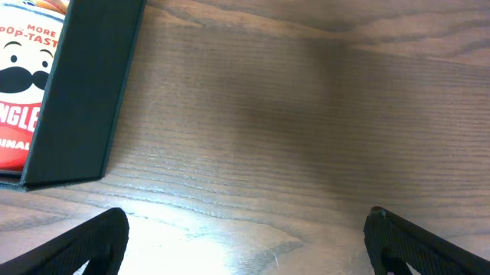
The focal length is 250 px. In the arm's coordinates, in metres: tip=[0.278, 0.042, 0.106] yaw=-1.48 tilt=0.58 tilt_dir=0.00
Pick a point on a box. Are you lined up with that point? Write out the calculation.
Box: at (86, 85)
Where the gripper would land: (234, 197)
Offset right in the image ≈ -0.104 m
Offset up in the image ≈ 0.080 m
Image right, in the arm's axes = (cos(yaw), sin(yaw)) = (cos(-1.48), sin(-1.48)) = (0.091, -0.996)
Image up, in the arm's axes = (-sin(yaw), cos(yaw)) = (0.996, 0.091)
Move = offset right · image right + offset up · image up = -0.104 · (0.091, -0.996) + 0.080 · (0.996, 0.091) = (0.070, 0.111) m
Target = tip + move = (0.278, 0.042) + (0.070, 0.111) = (0.348, 0.153) m
Length of the move = √(0.070² + 0.111²) = 0.131 m
Lined up (within 0.02 m)? 0.131 ≥ 0.02, so no
